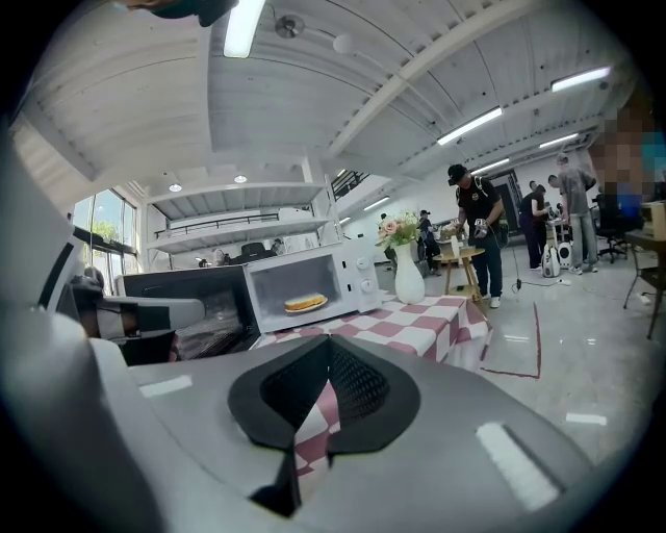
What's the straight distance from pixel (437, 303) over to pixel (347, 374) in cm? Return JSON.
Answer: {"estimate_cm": 47.5}
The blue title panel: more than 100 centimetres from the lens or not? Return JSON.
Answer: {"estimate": null}
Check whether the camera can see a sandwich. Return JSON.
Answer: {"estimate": true}
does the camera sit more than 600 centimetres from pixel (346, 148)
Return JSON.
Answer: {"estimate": false}
